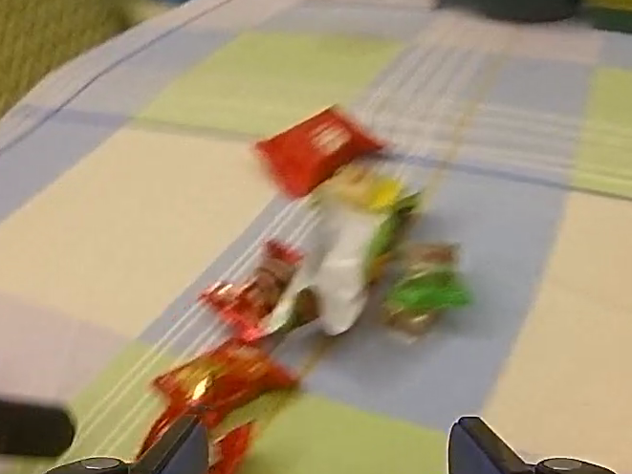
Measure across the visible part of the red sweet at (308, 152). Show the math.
Physical size ≈ 5.5 cm
Endpoints: (271, 174), (357, 125)
Size in the image = √((357 − 271)² + (174 − 125)²) = 99 px
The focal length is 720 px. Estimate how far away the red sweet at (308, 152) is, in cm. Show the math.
Depth = focal length × physical size ÷ size in the image = 720 × 5.5 ÷ 99 = 40.0 cm
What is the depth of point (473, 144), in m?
0.40
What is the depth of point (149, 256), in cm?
34.9
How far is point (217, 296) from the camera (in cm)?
29.4
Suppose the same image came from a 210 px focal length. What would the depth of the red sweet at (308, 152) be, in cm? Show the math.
Depth = focal length × physical size ÷ size in the image = 210 × 5.5 ÷ 99 = 11.7 cm
